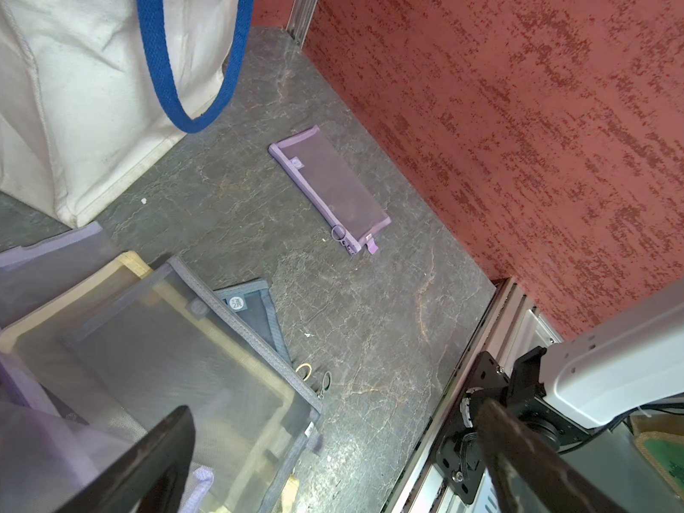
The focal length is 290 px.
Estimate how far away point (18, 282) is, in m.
0.259
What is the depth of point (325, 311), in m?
0.386
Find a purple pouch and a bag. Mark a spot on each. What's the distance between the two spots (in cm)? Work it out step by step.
Purple pouch: at (319, 169), depth ≈ 49.0 cm
Bag: at (48, 118), depth ≈ 20.8 cm
Difference in the image plane ≈ 18.4 cm
Depth difference = 49.0 - 20.8 = 28.2 cm
Distance = √(difference in the image plane² + depth difference²) = √(18.4² + 28.2²) = 33.7 cm
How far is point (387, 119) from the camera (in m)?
0.652
